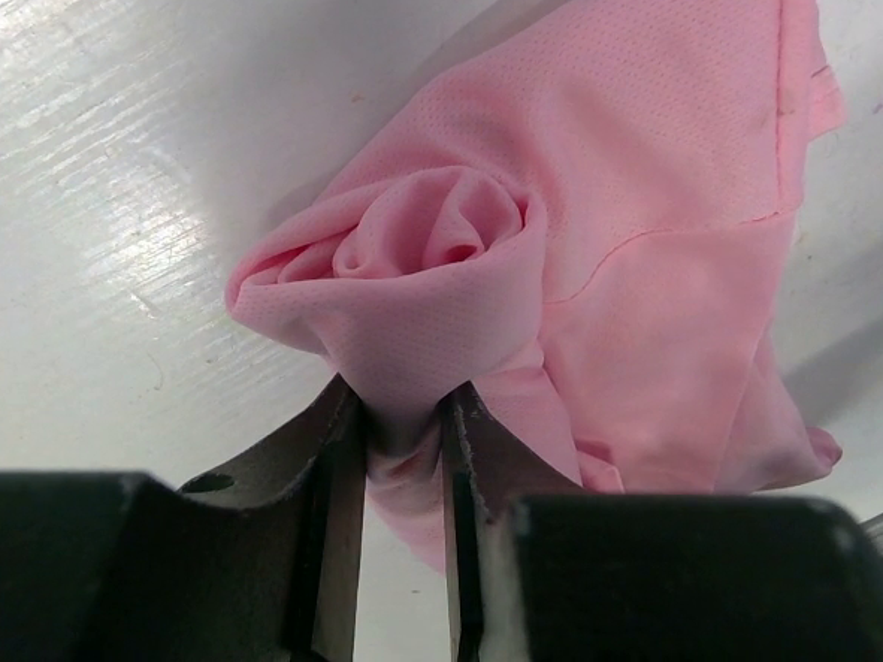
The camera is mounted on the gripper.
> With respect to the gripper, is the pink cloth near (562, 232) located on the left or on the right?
right
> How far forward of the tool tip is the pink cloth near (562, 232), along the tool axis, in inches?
0.9
